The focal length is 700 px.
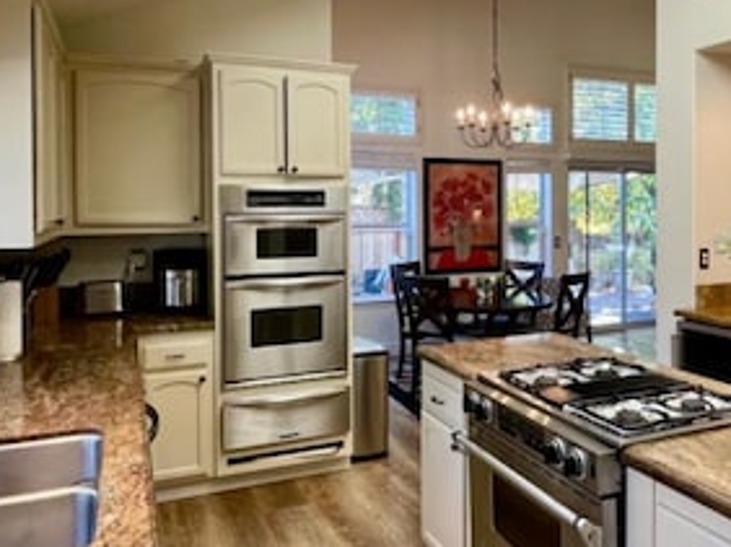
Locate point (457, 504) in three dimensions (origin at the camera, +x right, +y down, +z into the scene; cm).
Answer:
(35, 82, 257)

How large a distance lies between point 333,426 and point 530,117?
438 cm

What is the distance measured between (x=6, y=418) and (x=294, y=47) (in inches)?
102

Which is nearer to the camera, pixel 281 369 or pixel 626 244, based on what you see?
pixel 281 369

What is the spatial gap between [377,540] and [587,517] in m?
1.66

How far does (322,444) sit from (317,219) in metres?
1.22

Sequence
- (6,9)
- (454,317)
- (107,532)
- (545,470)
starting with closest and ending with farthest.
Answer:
(107,532)
(545,470)
(6,9)
(454,317)

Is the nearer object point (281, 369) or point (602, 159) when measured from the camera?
point (281, 369)

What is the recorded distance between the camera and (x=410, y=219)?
6.87 meters

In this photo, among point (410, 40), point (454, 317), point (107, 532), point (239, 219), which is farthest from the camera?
point (410, 40)

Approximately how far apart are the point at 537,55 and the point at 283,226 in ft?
14.9

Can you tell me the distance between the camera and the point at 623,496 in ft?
5.45

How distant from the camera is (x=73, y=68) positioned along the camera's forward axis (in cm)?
368

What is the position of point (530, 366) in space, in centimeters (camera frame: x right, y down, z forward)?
(58, 31, 238)

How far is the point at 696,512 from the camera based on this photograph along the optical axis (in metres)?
1.43

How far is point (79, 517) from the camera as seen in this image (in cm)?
181

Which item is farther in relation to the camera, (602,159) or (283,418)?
(602,159)

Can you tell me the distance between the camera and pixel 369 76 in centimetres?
652

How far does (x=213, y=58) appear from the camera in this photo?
3.56 metres

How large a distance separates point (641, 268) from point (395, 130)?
133 inches

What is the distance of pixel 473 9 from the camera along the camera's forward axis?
22.3ft

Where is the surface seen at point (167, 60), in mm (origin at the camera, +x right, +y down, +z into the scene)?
(-1039, -1162, 3873)

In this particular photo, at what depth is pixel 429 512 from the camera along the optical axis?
9.36 feet
